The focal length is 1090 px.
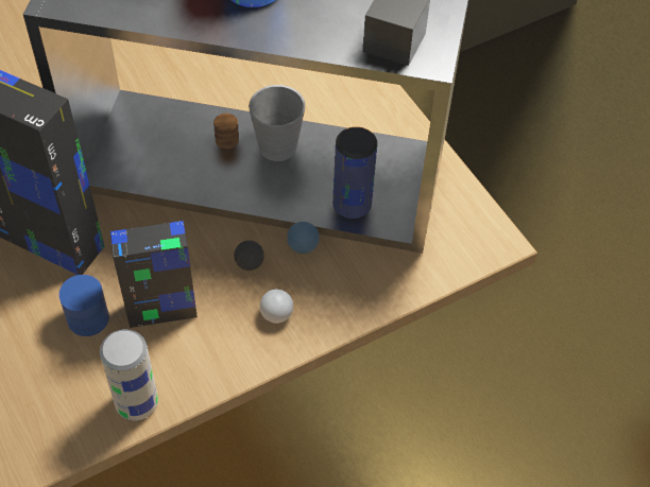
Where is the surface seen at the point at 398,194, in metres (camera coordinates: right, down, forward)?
(0.101, -0.067, 1.502)

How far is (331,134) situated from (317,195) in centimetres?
11.3

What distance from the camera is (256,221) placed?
148.6 centimetres

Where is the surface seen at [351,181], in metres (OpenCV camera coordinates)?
(0.033, -0.079, 1.407)

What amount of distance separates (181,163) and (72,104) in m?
0.181

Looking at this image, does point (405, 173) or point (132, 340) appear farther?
point (405, 173)

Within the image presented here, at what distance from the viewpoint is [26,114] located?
3.964 feet

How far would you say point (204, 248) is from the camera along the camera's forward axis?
1462 millimetres

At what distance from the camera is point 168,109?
1583mm

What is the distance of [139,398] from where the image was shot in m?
1.267

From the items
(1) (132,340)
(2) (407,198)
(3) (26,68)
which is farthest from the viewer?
(3) (26,68)

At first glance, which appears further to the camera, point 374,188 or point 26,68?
point 26,68

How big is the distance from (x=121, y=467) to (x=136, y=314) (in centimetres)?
100.0

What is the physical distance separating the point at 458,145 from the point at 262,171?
1.356m

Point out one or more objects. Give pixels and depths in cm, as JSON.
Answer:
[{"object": "can", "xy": [130, 375], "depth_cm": 121.8}, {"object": "ball", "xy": [276, 306], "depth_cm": 136.6}, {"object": "cube", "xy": [395, 25], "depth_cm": 117.4}, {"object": "box", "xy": [154, 273], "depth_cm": 130.0}]

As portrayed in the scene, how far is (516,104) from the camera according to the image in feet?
9.469

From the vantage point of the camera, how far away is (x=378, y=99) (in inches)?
64.00

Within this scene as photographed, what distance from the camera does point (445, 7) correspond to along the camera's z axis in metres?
1.268
